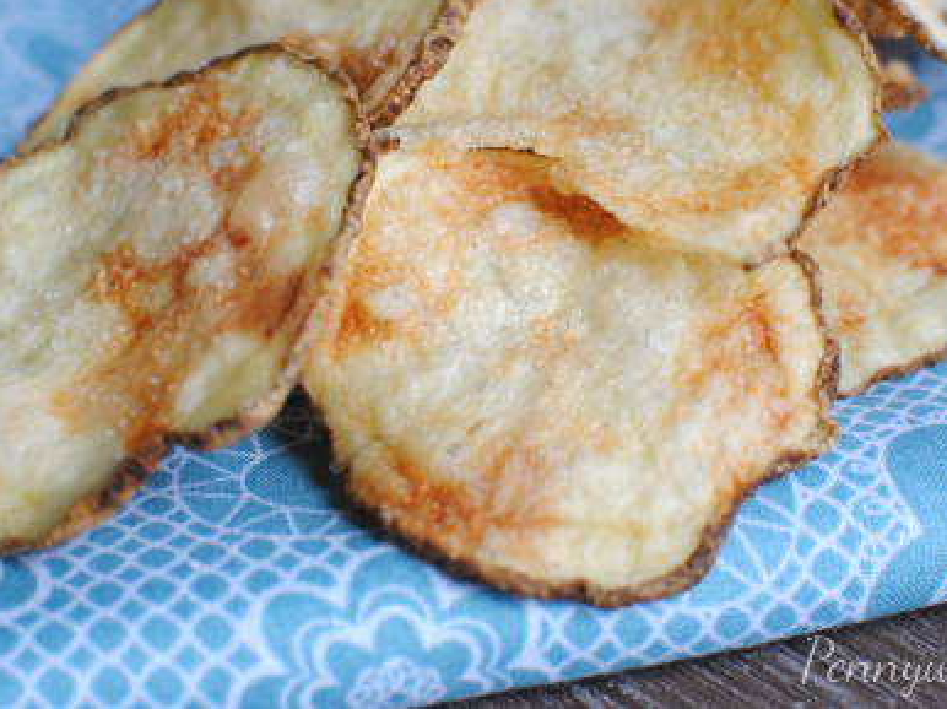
- Straight-line distance, the crisp chip edge at (165, 442) to the curled chip at (558, 383)?
- approximately 4.0 centimeters
- Please tell me the depth of the curled chip at (558, 383) as seen from the camera.
- approximately 17.3 centimeters
- What's the distance to pixel (57, 528) from the camera position?
- approximately 16.6 centimeters
- Determine whether the crisp chip edge at (165, 442) is located at a distance greater than 8 centimeters from the camera. Yes or no?
- yes
- Determine the distance from pixel (99, 418) to pixel (57, 528).
- approximately 1.2 centimeters
